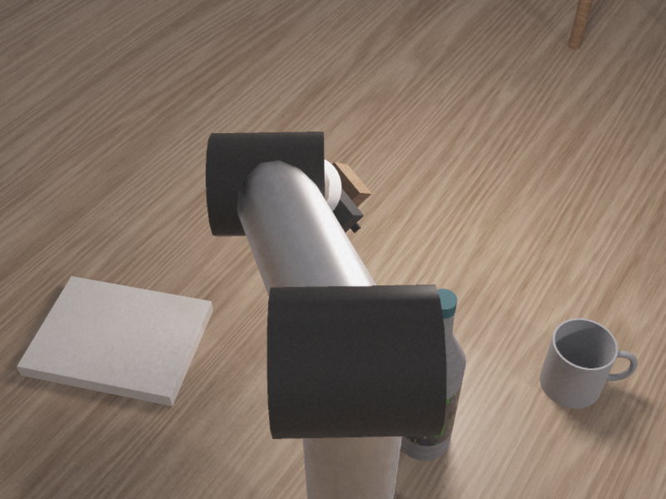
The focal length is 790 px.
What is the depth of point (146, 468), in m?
1.069
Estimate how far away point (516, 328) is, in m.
1.225
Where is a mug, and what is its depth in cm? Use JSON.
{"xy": [583, 352], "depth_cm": 116.2}
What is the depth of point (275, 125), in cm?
157.2
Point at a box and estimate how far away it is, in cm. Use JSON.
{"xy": [118, 340], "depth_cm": 118.5}
